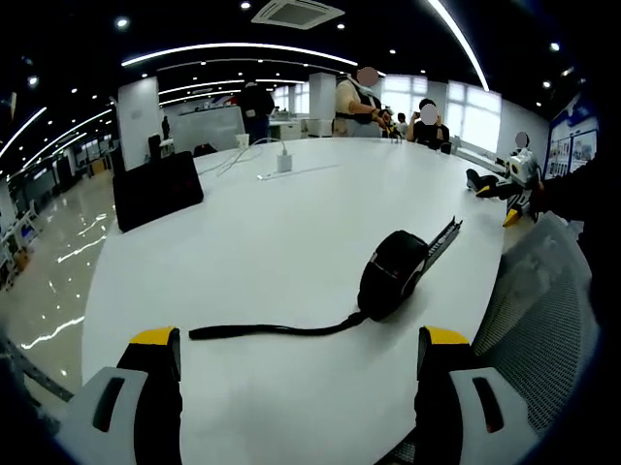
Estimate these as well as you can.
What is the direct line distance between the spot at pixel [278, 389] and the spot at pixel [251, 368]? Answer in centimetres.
~3.3 cm
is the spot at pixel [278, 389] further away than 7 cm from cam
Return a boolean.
true
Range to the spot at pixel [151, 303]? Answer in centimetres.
~20.6 cm
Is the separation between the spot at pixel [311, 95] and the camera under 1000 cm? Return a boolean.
true
